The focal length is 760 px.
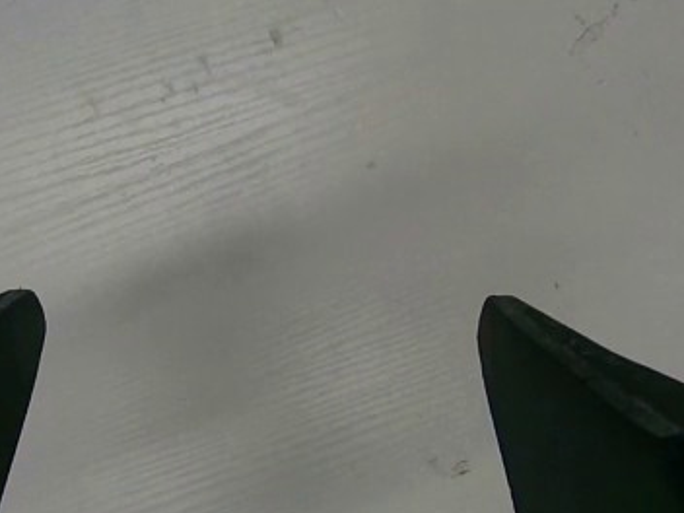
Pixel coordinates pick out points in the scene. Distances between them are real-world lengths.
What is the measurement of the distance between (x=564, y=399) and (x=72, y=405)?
0.229m

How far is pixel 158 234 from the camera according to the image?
29.0 cm

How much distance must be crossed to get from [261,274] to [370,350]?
2.10 inches

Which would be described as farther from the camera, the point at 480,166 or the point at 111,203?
the point at 480,166

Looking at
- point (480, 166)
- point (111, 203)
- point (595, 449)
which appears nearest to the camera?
point (595, 449)

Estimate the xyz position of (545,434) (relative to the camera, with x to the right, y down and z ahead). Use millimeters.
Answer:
(30, 27, 117)

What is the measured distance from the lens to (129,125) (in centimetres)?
28.5

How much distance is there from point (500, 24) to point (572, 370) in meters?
0.231

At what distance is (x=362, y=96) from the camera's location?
0.983ft

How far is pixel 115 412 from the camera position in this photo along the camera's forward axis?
292 mm

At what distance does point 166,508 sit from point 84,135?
0.149 m

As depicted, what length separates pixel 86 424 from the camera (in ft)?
0.954

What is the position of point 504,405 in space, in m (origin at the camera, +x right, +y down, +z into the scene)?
(0.029, 0.026, 0.138)

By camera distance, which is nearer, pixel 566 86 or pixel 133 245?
pixel 133 245

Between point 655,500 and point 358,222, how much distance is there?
22.5 centimetres

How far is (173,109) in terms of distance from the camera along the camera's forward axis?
288 mm

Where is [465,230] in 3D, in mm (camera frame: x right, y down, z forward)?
(49, -11, 311)

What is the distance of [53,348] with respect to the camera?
28.7 cm

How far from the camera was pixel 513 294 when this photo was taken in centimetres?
31.6

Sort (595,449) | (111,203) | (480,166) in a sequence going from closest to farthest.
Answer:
(595,449) < (111,203) < (480,166)

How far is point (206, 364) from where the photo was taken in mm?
297

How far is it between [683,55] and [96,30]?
9.40 inches

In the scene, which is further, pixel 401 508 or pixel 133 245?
pixel 401 508
